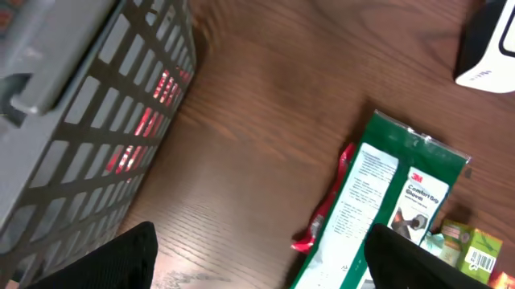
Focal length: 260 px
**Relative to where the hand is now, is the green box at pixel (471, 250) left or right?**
Right.

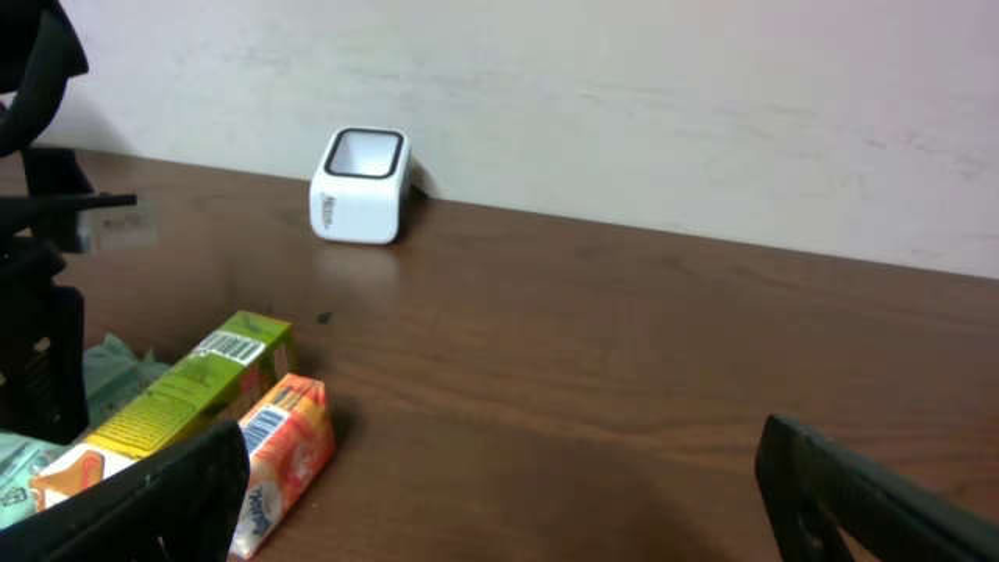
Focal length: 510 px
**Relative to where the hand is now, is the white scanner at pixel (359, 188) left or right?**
Left.

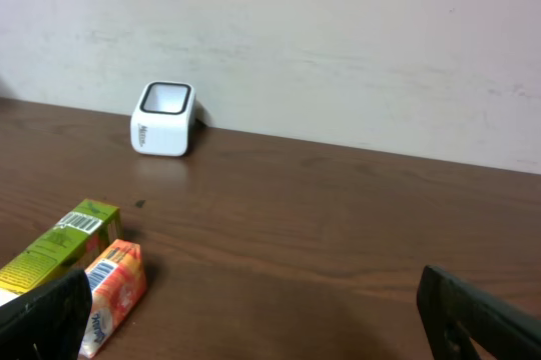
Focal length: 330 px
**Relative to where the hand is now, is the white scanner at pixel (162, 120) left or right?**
Left.

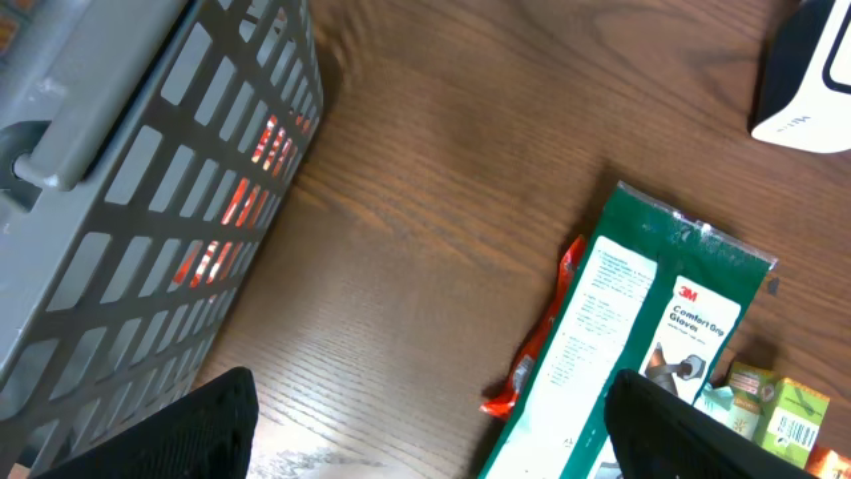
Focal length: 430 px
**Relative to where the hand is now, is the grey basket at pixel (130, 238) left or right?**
Left.

